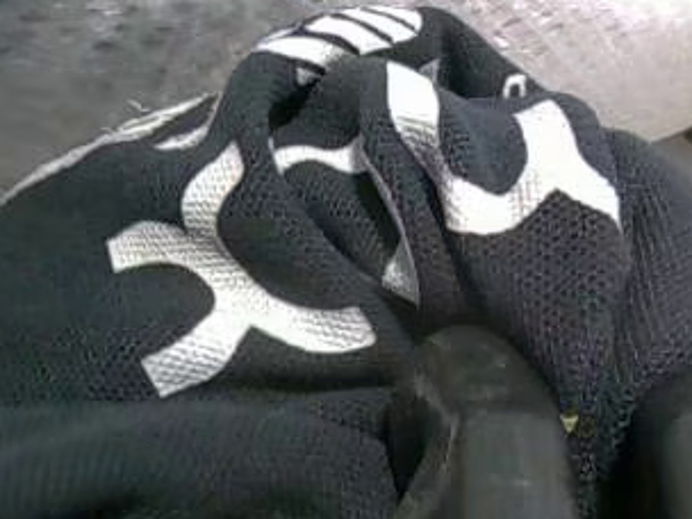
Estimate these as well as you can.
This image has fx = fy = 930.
Q1. Check whether the distance from the camera to pixel (190, 231) exceeds 0.2 m.
A1. no

Q2. Which is the far one, pixel (470, 465) or pixel (408, 183)?
A2. Pixel (408, 183) is deeper.

Q3. Quick one: depth of pixel (258, 388)?
A3. Roughly 0.097 m from the viewpoint.

Q4. What is the depth value of pixel (26, 442)?
A4. I'd estimate 0.081 m.

Q5. From this vantage point, how far off is pixel (215, 460)?
A5. Somewhere near 0.083 m.

Q6. Find the real distance, not the image one, between pixel (408, 183) and pixel (215, 460).
A6. I'd say 0.034 m.

